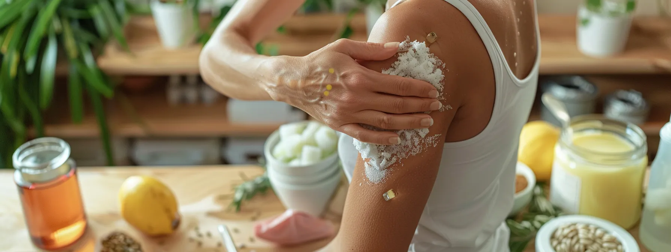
What's the lemon at (148, 206)'s width? Around 60 millimetres
What is the maximum extent of the pink cloth at (293, 228)? Around 89 millimetres
gripper aperture needed for the bowl of white sugar cubes at (303, 165)? Around 84 millimetres
To pick up the jar of yellow cream at (600, 170), how wide is it across? Around 110 millimetres
